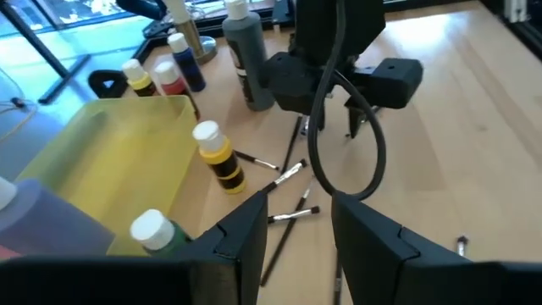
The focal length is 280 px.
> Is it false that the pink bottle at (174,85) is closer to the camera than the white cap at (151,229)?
yes
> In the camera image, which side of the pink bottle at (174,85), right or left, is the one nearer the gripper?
right
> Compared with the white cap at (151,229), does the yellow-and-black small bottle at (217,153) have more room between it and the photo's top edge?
no
